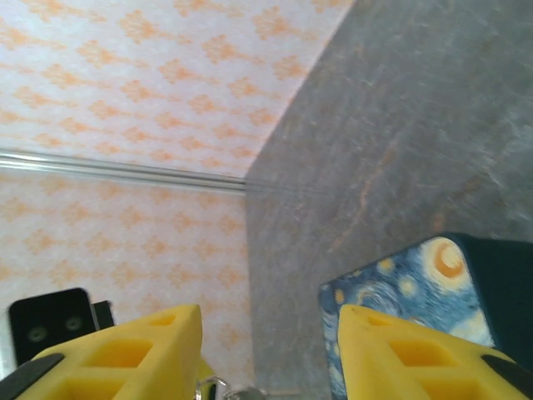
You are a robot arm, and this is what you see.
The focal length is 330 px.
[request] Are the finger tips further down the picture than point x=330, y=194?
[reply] Yes.
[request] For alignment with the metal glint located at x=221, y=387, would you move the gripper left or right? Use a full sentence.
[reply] Relative to the end effector, the metal glint located at x=221, y=387 falls on the left.
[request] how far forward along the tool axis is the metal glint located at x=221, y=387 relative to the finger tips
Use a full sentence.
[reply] For the fingertips to be even with the metal glint located at x=221, y=387, the arm must advance 26 mm.
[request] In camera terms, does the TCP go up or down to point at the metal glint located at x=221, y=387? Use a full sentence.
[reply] Seen from the hand camera, aiming at the metal glint located at x=221, y=387 calls for a shift down.
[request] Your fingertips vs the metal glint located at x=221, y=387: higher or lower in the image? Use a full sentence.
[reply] In the image, the fingertips appear higher than the metal glint located at x=221, y=387.
